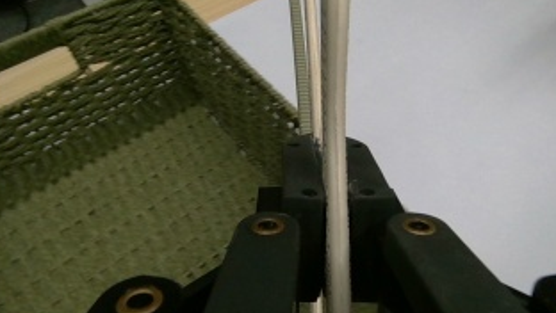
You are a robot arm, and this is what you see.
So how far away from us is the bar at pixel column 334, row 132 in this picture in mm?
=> 86
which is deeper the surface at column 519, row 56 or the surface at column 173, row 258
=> surface at column 519, row 56
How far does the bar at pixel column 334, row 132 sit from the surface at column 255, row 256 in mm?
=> 34
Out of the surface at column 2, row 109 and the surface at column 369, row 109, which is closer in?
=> surface at column 2, row 109
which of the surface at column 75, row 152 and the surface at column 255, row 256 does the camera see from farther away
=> surface at column 75, row 152
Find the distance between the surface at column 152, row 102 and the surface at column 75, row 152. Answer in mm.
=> 87
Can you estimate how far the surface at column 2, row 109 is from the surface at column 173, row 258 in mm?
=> 185
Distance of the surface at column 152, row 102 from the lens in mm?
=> 409
